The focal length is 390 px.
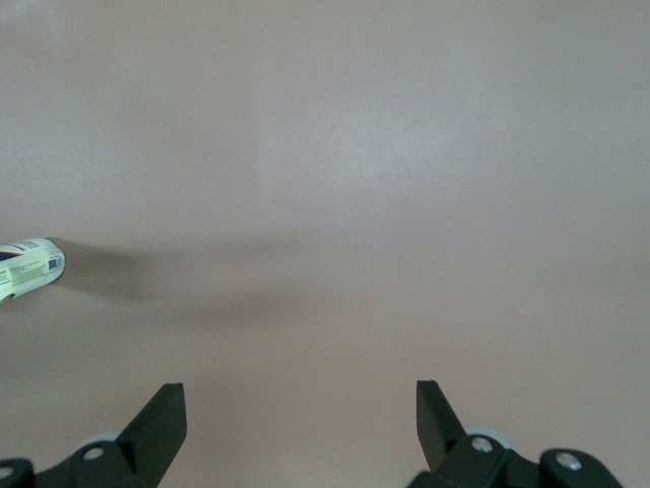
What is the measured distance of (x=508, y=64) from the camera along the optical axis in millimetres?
586

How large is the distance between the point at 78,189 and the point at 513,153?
67.1cm

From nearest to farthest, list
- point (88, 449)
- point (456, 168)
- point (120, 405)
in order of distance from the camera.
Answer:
point (88, 449), point (456, 168), point (120, 405)

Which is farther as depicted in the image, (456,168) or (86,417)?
(86,417)

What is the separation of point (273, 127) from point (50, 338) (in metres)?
0.493

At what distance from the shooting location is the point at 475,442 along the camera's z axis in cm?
10.9

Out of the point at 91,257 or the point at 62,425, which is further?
the point at 62,425

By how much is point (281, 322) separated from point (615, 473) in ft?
2.122

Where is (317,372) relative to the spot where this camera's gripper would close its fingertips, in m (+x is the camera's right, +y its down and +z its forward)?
(-0.006, 0.150, 0.484)

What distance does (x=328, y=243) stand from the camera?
618 millimetres

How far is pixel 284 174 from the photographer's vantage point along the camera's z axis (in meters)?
0.601

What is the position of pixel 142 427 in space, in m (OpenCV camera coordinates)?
(-0.058, 0.057, 0.121)

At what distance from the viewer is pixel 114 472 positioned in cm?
9.8

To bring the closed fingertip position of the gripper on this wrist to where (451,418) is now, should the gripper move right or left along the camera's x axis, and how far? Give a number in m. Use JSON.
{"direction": "right", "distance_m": 0.048}

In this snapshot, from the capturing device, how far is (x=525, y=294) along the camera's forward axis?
637mm

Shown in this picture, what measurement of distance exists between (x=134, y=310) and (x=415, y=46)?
59.6cm

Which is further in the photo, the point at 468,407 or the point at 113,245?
the point at 468,407

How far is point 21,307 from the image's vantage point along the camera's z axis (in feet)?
2.034

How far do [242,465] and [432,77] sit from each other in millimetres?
702

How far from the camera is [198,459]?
66.6 cm

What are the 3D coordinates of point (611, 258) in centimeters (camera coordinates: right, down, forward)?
(46.2, 2.1, 63.2)

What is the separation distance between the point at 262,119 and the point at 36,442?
65.2cm

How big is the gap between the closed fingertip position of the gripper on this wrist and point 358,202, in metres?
0.467

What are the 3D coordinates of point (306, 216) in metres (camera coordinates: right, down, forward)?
(-0.033, -0.046, 0.611)

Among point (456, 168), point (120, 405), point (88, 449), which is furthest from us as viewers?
point (120, 405)

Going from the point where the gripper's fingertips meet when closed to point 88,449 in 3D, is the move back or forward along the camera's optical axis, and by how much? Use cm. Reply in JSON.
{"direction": "back", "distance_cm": 5.8}

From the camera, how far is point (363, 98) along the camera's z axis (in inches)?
23.13
